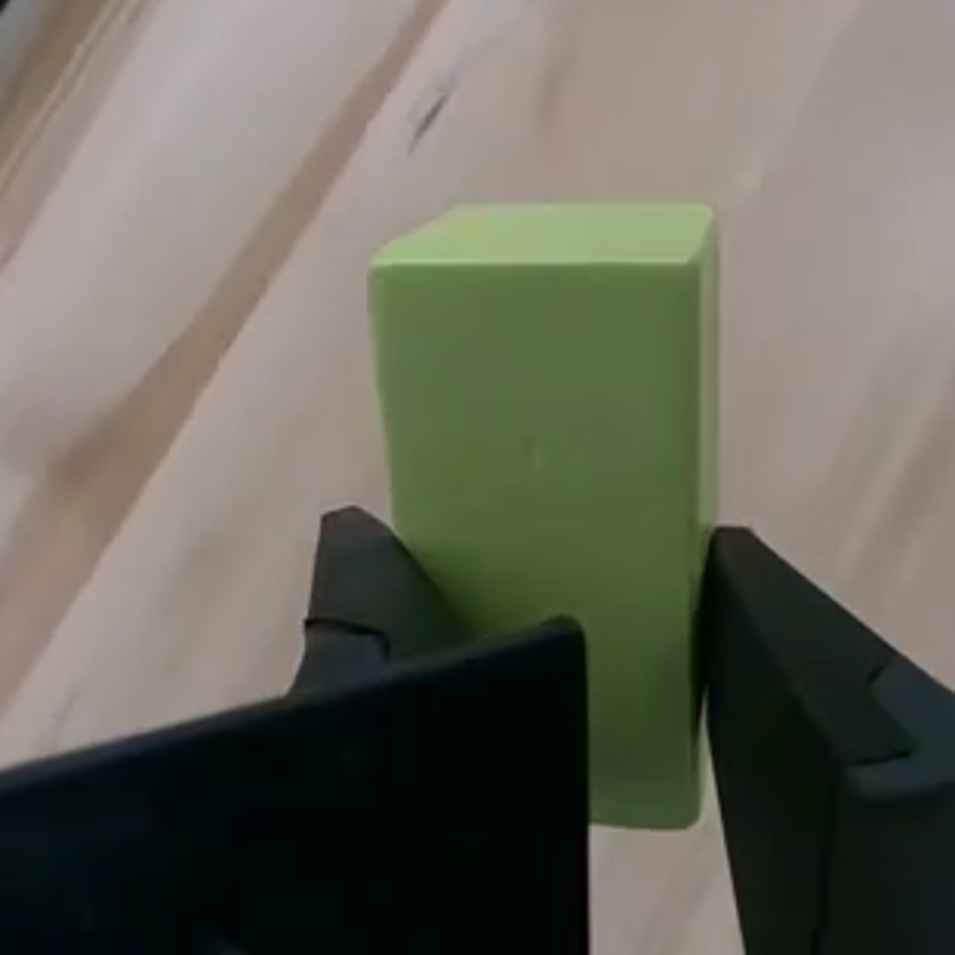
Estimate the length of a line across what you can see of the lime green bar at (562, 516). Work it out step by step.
Real span ~ 3.0 cm
Edge pixels: (392, 516), (713, 516)
Span in the image = 713 - 392 = 321 px
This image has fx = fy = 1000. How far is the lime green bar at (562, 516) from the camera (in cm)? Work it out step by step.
Distance = focal length * real span / span in the image = 1000 * 3.0 / 321 = 9.3 cm
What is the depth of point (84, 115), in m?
0.237
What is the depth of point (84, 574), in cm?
22.0
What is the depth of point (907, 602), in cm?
22.1
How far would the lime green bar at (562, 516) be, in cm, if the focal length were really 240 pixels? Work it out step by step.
Distance = focal length * real span / span in the image = 240 * 3.0 / 321 = 2.2 cm
